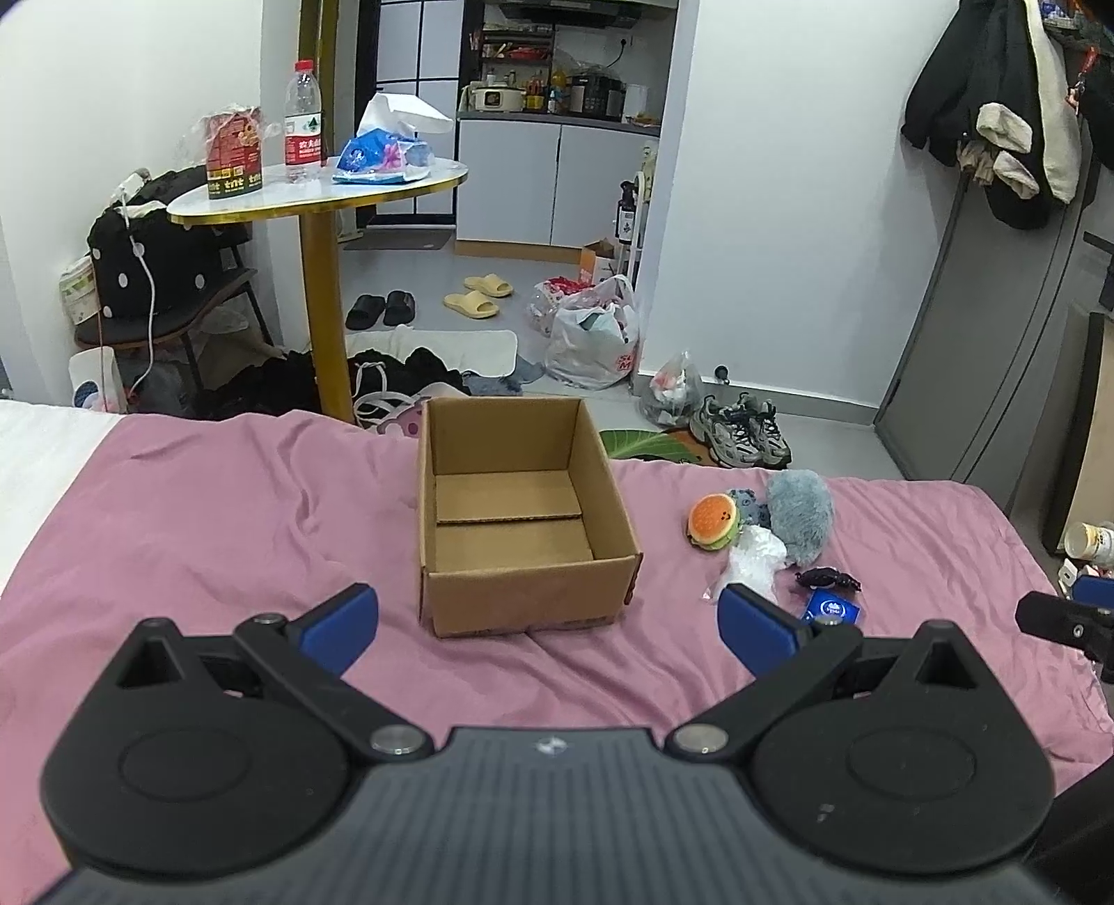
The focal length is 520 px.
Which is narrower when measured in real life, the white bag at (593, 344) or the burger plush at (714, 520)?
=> The burger plush.
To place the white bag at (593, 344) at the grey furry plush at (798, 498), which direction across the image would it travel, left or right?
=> Right.
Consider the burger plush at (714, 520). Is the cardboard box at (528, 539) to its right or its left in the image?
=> Left.
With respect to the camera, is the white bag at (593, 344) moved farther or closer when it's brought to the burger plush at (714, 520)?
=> Closer.
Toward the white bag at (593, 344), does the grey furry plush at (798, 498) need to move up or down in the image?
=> Up.
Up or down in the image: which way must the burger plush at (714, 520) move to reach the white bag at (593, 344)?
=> Up.
